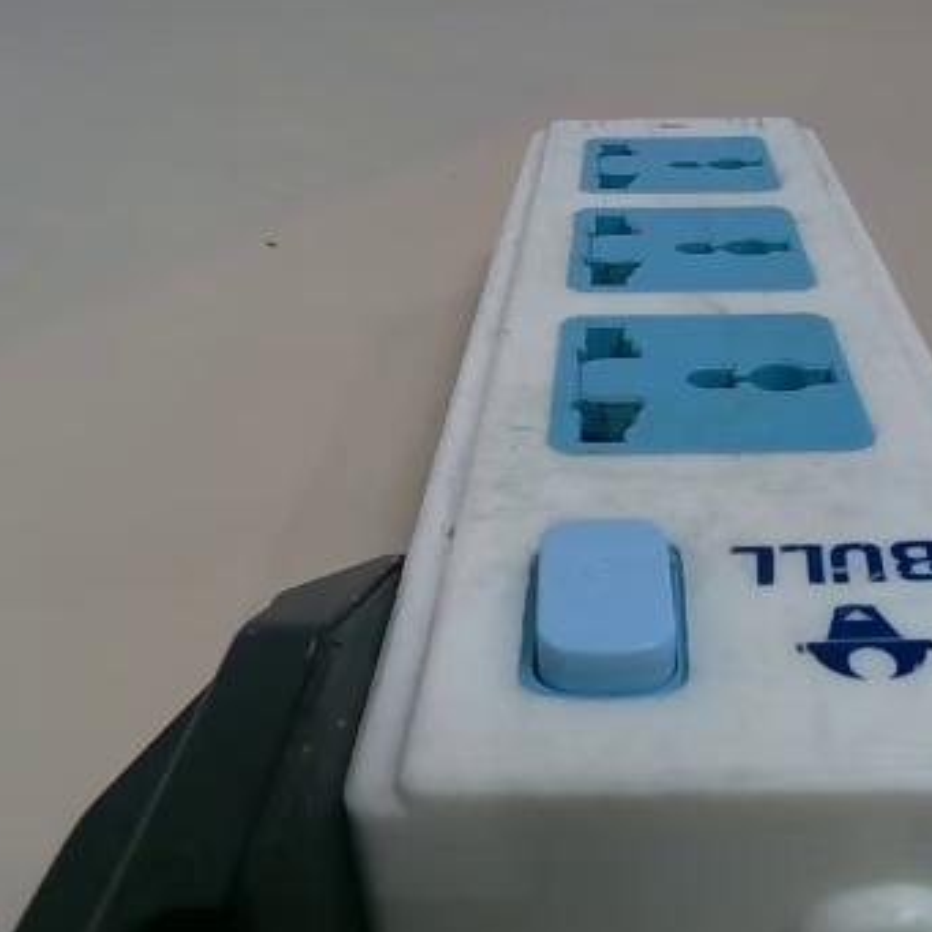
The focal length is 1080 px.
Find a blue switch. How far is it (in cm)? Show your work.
Position in the image: (602, 608)
Endpoints: (526, 609), (684, 609)
Size in pixels = 684 - 526 = 158 px
Real size ≈ 1.2 cm
Distance = focal length * real size / size in pixels = 1080 * 1.2 / 158 = 8.2 cm
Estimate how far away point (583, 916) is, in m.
0.079
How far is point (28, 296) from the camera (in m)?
0.234
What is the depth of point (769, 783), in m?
0.072
